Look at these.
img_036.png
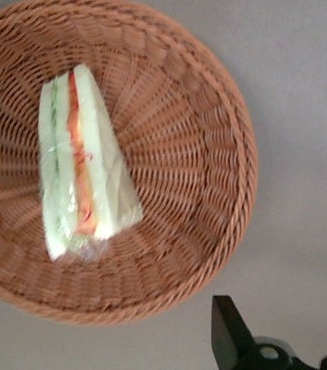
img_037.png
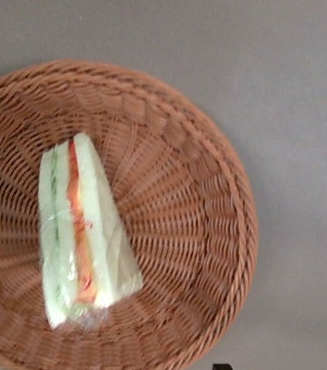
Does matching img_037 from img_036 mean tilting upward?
Yes
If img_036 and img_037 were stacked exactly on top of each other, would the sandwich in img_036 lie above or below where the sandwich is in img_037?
Above
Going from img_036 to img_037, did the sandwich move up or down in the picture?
Down
